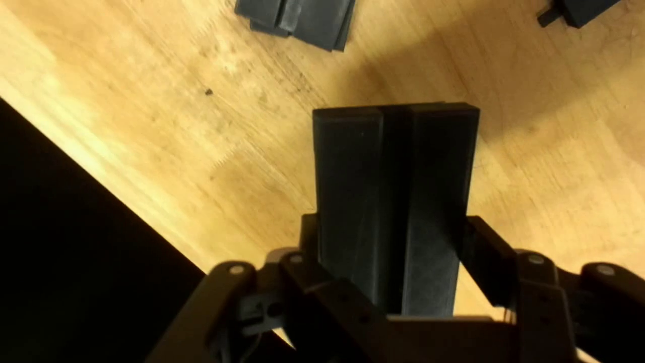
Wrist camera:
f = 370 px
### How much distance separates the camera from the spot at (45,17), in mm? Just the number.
277

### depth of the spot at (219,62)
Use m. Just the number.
0.280

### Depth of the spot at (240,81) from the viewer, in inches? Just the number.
11.3

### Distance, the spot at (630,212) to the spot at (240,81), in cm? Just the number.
33.6

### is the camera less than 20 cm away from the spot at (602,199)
nope

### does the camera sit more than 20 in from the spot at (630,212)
nope

